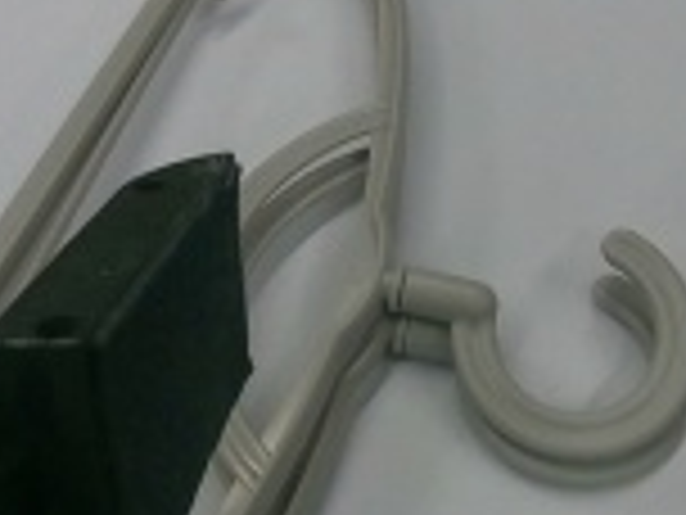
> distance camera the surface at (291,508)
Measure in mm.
I'd estimate 256 millimeters.
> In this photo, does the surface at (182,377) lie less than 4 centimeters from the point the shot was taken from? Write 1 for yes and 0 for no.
0
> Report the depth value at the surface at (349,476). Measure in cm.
The depth is 26.3 centimeters.
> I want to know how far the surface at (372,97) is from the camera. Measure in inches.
About 13.2 inches.
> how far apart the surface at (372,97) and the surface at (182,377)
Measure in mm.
That's roughly 258 millimeters.
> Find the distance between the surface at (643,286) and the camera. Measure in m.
Approximately 0.265 meters.
